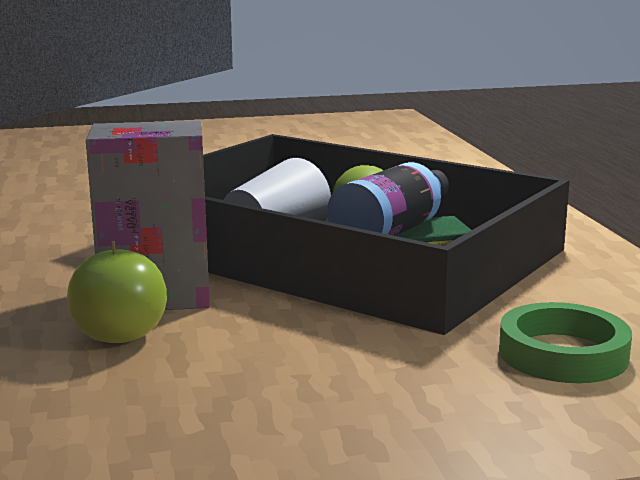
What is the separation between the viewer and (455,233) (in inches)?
37.86

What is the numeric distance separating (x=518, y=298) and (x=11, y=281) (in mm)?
478

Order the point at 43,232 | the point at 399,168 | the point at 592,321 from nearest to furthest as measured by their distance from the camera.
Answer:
the point at 592,321 → the point at 399,168 → the point at 43,232

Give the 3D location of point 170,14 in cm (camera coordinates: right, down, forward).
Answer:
(-87.9, -132.6, 580.1)

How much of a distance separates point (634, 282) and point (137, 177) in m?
0.472

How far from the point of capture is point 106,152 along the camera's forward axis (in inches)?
32.41

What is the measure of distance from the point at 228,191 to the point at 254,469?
559mm

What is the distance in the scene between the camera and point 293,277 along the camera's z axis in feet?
2.956

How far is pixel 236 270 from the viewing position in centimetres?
94.0

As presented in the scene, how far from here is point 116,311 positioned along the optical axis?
77.1 centimetres

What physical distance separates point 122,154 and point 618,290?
1.530 ft

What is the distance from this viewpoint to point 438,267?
0.807 meters

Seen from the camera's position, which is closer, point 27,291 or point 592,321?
point 592,321

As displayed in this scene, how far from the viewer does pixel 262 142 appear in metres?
1.180

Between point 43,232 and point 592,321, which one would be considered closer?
point 592,321

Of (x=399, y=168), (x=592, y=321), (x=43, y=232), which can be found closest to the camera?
(x=592, y=321)

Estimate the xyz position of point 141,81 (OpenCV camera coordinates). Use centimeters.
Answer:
(-102.6, -91.1, 566.9)

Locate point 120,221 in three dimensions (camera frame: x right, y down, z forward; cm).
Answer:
(-17.1, -1.6, 84.4)

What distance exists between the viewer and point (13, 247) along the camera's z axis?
1.038m

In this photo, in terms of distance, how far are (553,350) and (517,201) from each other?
32.0 centimetres

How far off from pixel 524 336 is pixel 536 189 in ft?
0.954

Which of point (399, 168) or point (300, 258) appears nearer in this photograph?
point (300, 258)

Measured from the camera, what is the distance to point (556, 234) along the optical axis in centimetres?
99.6
